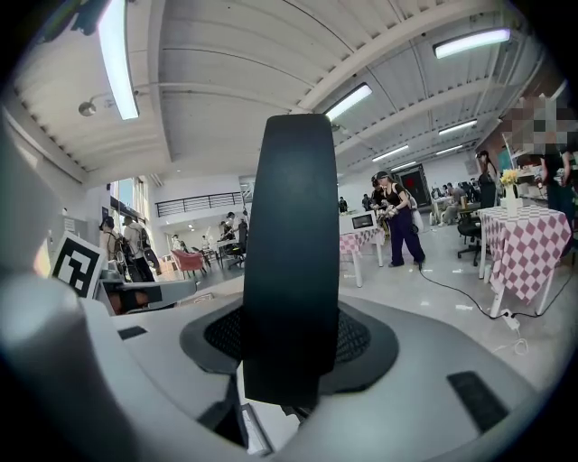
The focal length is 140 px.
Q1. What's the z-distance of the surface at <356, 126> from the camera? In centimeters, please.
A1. 254.3 cm.

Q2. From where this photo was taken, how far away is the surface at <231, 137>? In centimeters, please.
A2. 218.4 cm.

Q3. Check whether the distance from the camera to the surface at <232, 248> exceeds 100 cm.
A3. Yes.

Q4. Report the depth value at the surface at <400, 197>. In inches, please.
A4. 65.6 in.

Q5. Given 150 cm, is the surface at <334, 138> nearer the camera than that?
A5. No.

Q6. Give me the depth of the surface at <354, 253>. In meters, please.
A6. 1.634 m.

